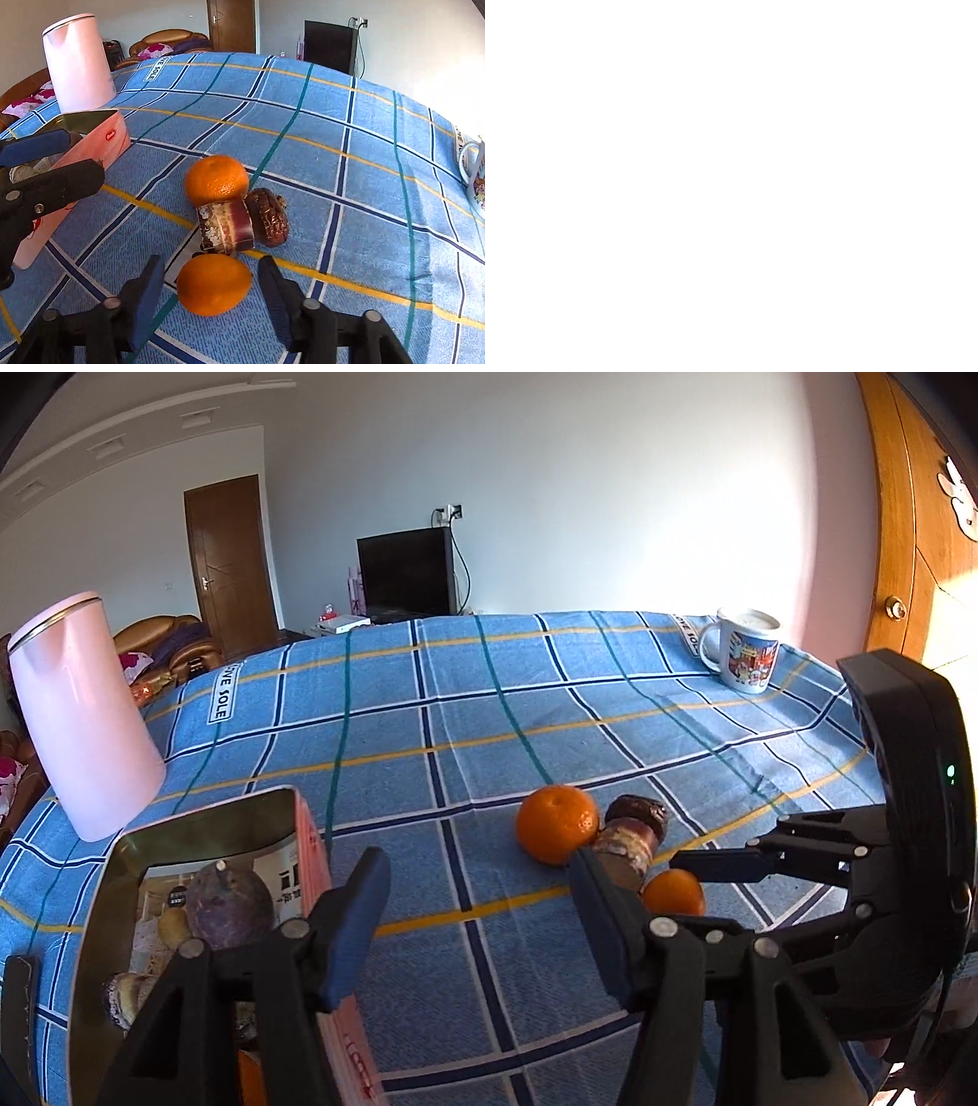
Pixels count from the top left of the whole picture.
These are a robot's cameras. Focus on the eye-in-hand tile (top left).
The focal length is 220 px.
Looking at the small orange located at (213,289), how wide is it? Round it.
Around 4 centimeters

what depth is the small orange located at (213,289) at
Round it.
Around 10 centimeters

